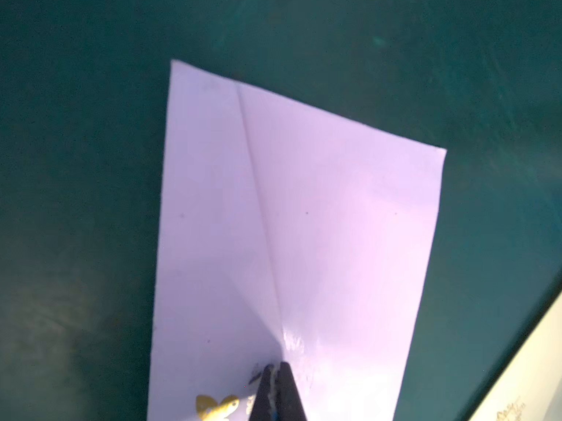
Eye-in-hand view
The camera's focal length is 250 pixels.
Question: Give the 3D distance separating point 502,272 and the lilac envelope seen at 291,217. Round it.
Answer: 13 cm.

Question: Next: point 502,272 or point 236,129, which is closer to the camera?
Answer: Point 236,129.

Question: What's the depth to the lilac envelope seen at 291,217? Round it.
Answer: 9 cm.

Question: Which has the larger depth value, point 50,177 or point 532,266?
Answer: Point 532,266.

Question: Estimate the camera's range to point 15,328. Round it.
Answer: 6 cm.

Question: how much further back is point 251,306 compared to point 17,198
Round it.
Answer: 3 cm.

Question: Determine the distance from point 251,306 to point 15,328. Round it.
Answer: 6 cm.

